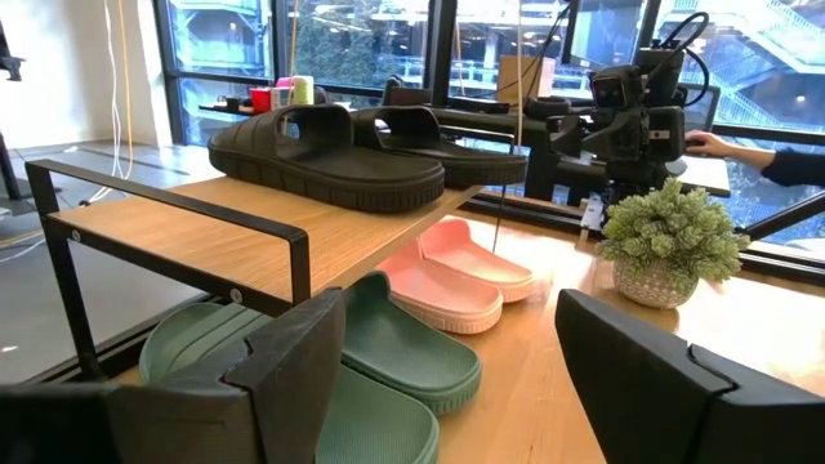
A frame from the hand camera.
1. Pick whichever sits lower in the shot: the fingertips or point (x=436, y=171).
The fingertips
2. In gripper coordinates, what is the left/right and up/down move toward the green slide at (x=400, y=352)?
Left 2.5 cm and down 16.1 cm
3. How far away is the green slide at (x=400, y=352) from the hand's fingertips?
Roughly 26.3 cm
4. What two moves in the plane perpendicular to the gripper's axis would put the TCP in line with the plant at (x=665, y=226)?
Right 25.8 cm and down 8.8 cm
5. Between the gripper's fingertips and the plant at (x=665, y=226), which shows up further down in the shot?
The gripper's fingertips
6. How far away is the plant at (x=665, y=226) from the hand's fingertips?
Roughly 42.6 cm
